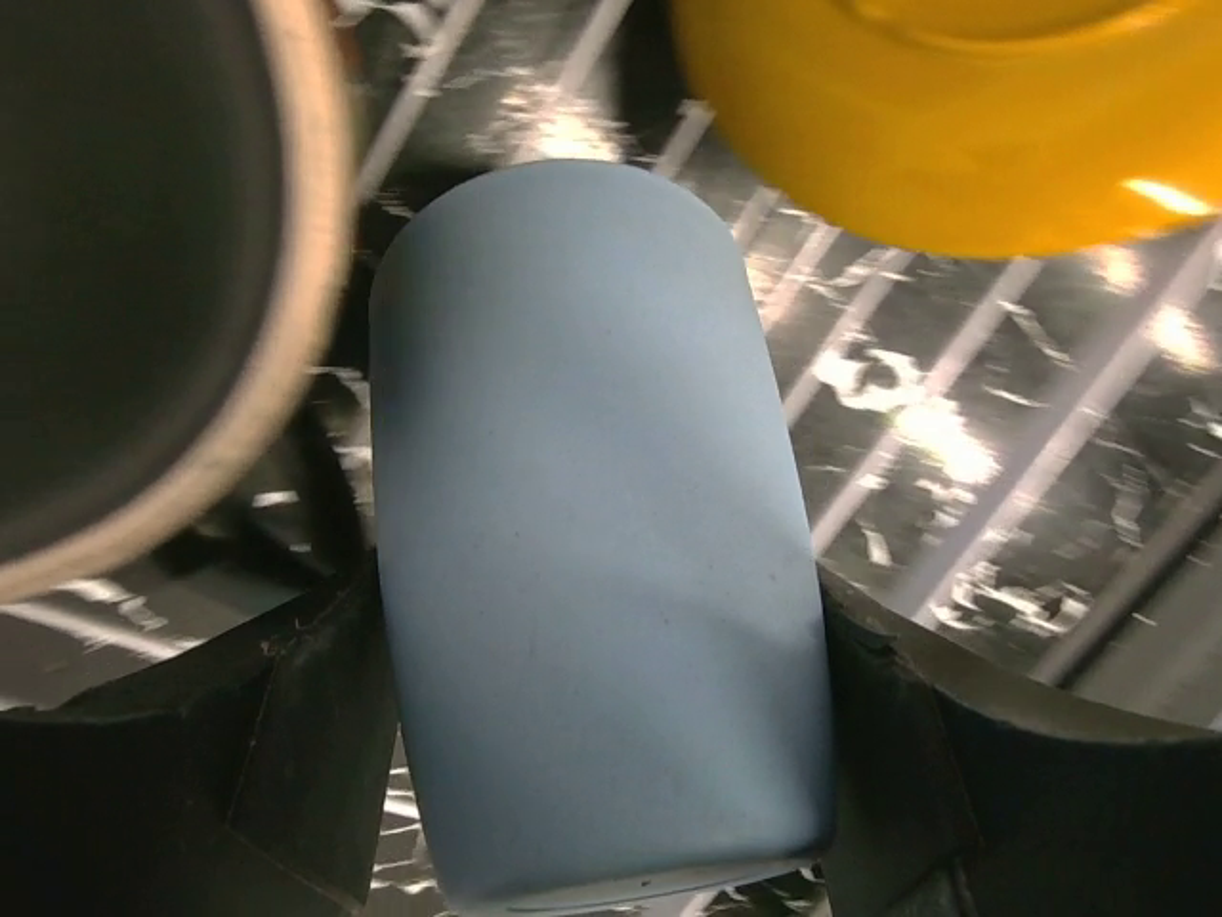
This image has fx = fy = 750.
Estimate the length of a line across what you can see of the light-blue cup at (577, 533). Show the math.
Physical size ≈ 6.1 cm
Edge pixels: (380, 563), (800, 501)
Apparent size = sqrt((800 - 380)^2 + (563 - 501)^2) = 425 px
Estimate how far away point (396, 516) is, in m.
0.106
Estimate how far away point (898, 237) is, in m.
0.151
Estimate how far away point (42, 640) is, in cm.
22.0
